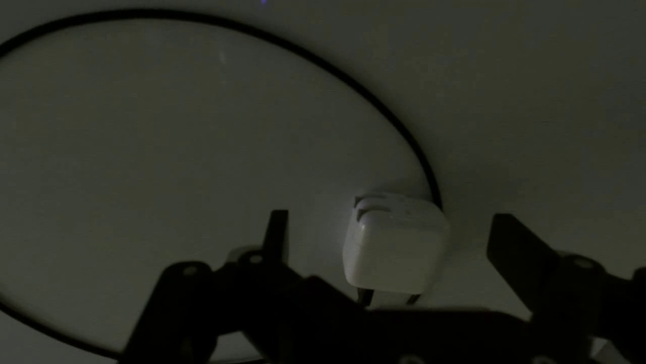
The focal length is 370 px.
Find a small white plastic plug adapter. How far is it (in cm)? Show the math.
Pixel: (396, 248)
Endpoints: (383, 292), (408, 195)
Span in the image = √((408 − 383)² + (292 − 195)²) = 100 px
Physical span ≈ 5.4 cm
Depth = focal length × physical span ÷ span in the image = 370 × 5.4 ÷ 100 = 20.0 cm
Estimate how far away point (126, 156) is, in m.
0.185
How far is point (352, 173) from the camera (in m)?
0.195
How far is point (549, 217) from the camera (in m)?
0.214
